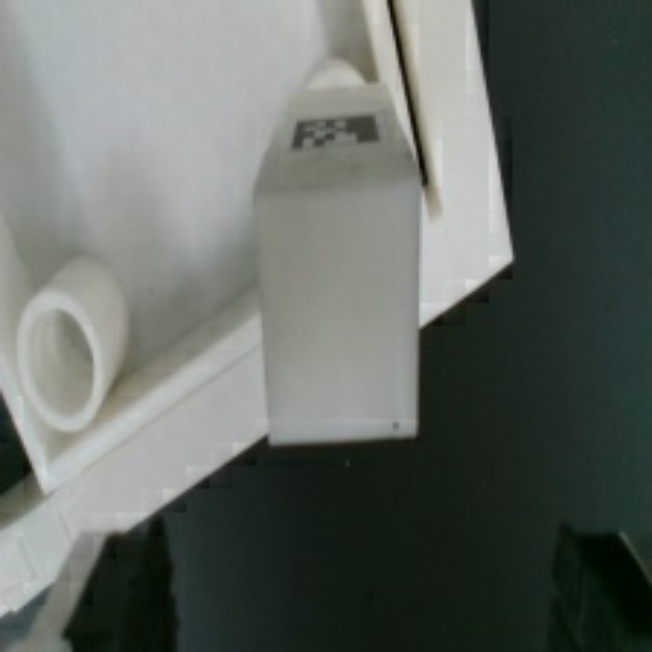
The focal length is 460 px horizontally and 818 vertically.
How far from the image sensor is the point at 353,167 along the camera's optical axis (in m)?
0.09

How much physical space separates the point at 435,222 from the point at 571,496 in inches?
4.59

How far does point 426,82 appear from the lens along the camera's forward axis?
0.510 feet

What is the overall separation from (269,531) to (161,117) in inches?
4.64

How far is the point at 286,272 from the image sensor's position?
0.281ft

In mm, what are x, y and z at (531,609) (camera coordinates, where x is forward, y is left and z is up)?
(234, -102, -82)

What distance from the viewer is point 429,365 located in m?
0.21

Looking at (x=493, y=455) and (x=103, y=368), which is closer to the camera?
(x=103, y=368)

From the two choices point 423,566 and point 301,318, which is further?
point 423,566

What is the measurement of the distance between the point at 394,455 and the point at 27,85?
17.7 centimetres

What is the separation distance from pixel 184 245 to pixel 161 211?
0.01m

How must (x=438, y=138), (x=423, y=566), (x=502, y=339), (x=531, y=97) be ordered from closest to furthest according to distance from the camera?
(x=438, y=138), (x=531, y=97), (x=502, y=339), (x=423, y=566)

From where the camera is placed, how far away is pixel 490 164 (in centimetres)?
16.1

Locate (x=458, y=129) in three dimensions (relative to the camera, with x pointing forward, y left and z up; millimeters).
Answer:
(158, -44, 37)

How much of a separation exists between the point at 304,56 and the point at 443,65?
5.5 cm

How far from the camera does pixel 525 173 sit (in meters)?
0.19

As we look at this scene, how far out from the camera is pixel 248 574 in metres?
0.23

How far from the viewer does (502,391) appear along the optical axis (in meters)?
0.21

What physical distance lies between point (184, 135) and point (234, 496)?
0.10m

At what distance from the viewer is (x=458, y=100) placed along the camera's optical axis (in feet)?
0.51

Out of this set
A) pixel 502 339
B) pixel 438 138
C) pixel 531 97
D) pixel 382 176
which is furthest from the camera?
pixel 502 339

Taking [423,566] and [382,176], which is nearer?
[382,176]

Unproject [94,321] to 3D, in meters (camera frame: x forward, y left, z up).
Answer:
(0.176, 0.090, 0.000)
